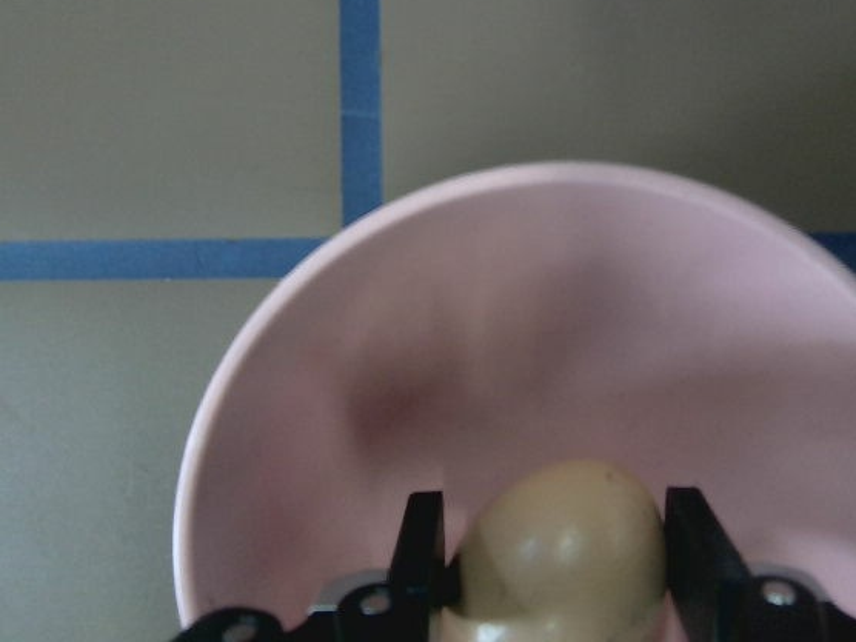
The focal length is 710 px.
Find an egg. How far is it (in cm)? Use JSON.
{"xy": [559, 558], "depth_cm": 13.2}
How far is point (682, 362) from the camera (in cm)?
16.8
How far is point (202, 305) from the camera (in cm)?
18.0
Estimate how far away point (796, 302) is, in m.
0.14
